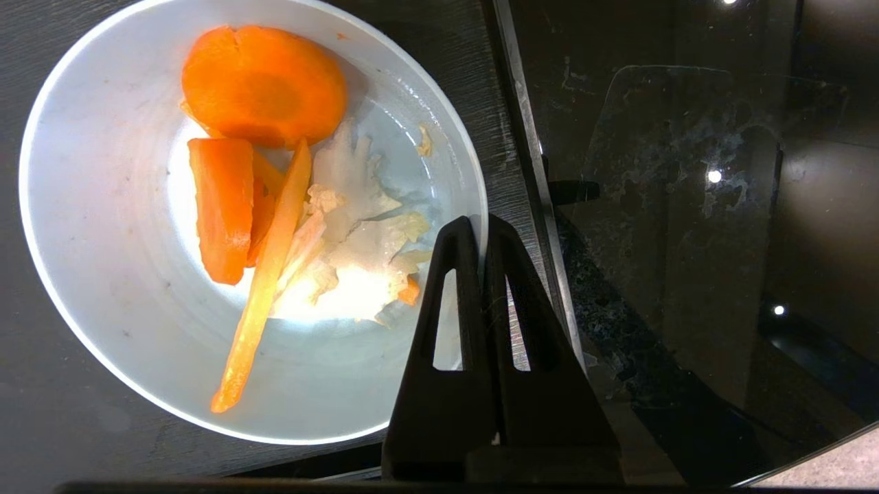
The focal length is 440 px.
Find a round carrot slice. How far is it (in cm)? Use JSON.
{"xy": [264, 79], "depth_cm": 13.2}
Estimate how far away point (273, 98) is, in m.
0.13
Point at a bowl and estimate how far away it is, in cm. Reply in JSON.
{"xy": [105, 175], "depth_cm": 13.1}
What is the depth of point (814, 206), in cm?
15.8
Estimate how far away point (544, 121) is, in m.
0.15
